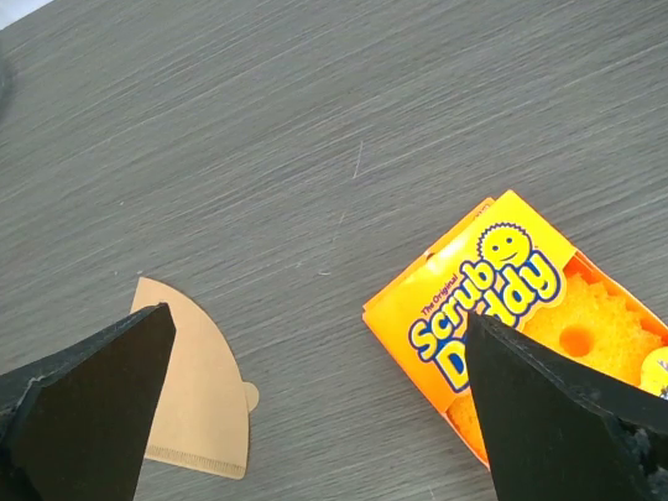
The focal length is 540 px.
Is the orange Scrub Daddy package leftwards compared to the claw?
no
How far from the tips of my gripper is the brown paper coffee filter at (199, 429)? No need to be exact.
around 22 centimetres
If the gripper moves 7 centimetres in the direction it points, is it still short of the orange Scrub Daddy package, or not?
yes
